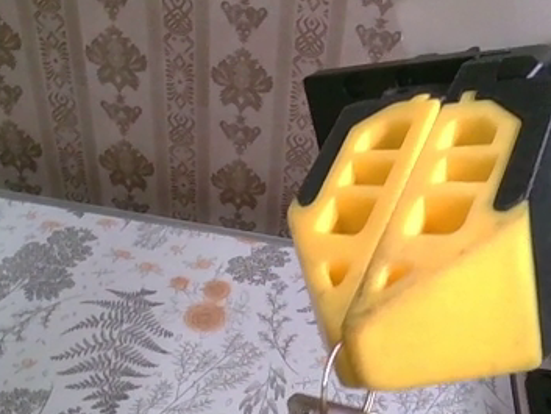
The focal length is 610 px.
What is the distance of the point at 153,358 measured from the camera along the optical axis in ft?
1.849

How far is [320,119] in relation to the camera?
0.588 ft

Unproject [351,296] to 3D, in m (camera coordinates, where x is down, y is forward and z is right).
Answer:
(0.016, 0.105, 0.013)

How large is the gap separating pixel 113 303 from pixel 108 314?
0.016 metres

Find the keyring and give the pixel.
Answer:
[347, 397]

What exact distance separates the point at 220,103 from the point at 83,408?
1.188ft

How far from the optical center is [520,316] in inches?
4.15

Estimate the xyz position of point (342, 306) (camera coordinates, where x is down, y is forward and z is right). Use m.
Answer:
(0.017, 0.104, 0.012)

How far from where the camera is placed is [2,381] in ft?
1.753

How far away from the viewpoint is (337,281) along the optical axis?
0.367 feet

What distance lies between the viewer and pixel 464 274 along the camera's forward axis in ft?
0.330

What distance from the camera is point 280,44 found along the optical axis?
0.666 meters

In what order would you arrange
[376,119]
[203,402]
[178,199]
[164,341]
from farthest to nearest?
1. [178,199]
2. [164,341]
3. [203,402]
4. [376,119]

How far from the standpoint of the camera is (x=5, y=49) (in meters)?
0.740

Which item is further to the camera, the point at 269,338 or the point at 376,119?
the point at 269,338

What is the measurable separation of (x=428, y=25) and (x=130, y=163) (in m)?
0.665

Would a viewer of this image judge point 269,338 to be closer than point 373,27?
Yes

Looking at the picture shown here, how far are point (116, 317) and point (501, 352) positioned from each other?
0.539 m
